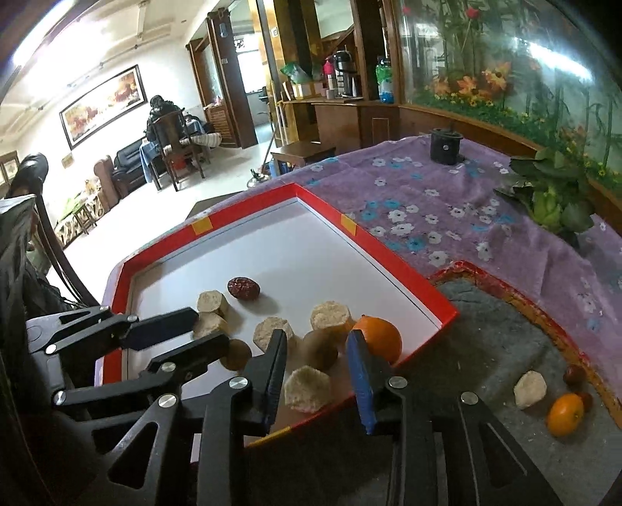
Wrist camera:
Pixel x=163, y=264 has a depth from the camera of 26 centimeters.
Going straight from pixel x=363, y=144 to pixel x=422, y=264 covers 140 centimeters.
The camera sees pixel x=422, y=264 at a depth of 21 centimeters.
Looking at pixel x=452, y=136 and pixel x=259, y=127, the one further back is pixel x=259, y=127.
